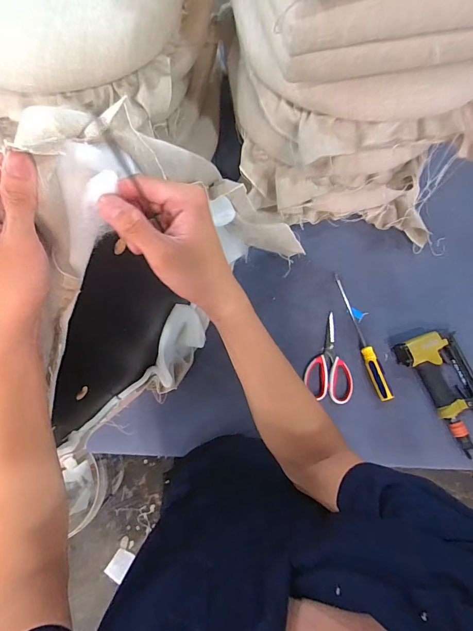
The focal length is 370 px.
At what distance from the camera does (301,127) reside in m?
0.60

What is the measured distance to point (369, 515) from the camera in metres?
0.31

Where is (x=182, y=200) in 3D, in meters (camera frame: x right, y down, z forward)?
(-0.041, -0.088, 0.280)

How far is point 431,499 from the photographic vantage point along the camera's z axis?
0.31 metres

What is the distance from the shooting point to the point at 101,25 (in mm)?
542

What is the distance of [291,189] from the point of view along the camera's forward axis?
760 mm

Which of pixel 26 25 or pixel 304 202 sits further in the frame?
pixel 304 202

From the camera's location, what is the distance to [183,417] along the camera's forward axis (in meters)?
0.75

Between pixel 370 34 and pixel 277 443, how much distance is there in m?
0.50

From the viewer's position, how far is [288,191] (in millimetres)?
763

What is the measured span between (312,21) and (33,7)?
0.41m

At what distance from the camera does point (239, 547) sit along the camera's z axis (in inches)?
12.99

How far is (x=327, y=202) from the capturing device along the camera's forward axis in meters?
0.86

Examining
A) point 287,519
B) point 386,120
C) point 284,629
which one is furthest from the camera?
point 386,120

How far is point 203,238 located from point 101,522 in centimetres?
141.2

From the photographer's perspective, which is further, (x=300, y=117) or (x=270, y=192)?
(x=270, y=192)

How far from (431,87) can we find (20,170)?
577mm

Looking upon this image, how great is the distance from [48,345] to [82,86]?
1.391ft

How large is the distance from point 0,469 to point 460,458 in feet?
2.51

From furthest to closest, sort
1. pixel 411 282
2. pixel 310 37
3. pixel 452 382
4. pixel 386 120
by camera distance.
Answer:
pixel 411 282 → pixel 452 382 → pixel 386 120 → pixel 310 37

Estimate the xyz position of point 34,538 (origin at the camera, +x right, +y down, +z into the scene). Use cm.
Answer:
(-17.7, 19.5, 32.0)

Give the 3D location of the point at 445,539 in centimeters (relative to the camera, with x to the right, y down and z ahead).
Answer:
(14.7, 15.8, 25.8)

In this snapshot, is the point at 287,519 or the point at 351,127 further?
the point at 351,127
